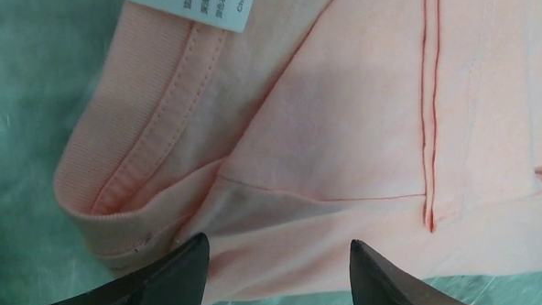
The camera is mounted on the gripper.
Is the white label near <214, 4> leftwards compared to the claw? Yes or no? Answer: yes
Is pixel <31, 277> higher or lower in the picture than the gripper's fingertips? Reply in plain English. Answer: In the picture, pixel <31, 277> appears lower than the gripper's fingertips.
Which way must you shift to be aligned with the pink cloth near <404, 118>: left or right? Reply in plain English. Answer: Easy: right.
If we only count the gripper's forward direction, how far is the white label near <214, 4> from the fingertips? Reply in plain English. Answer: About 3.0 cm, forward only.
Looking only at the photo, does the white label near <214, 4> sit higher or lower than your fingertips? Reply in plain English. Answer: The white label near <214, 4> is higher in the photo.
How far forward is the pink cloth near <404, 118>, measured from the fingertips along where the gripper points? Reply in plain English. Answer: That'd be 5.7 cm.
